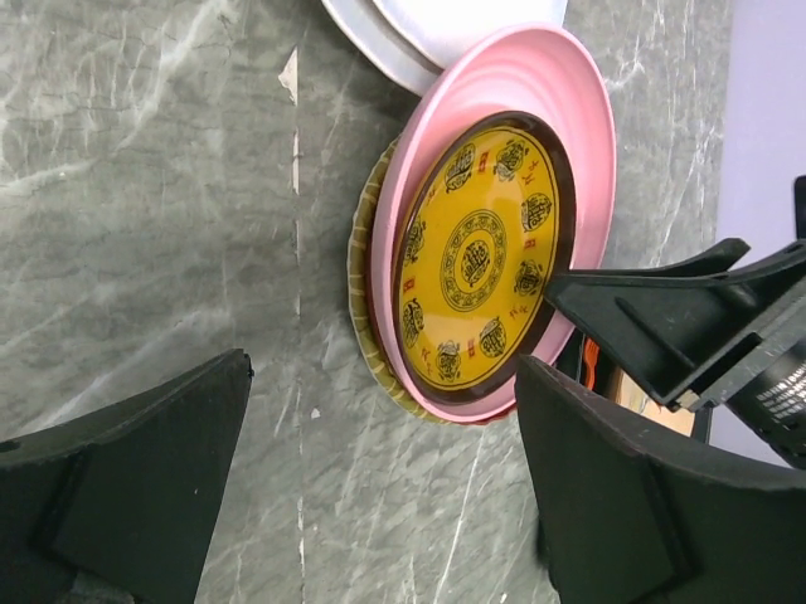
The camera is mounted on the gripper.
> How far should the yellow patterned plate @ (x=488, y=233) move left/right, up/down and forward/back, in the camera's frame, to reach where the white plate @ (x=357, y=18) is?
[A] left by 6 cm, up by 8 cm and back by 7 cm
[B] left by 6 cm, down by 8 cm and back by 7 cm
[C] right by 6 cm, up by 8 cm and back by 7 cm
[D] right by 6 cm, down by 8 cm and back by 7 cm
[A] left by 6 cm, up by 8 cm and back by 7 cm
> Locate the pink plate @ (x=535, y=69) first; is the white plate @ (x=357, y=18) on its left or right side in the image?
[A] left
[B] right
[A] left
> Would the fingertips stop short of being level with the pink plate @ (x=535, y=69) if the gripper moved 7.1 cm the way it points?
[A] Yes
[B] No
[A] Yes
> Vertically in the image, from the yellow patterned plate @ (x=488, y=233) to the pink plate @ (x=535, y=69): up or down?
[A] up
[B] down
[A] up
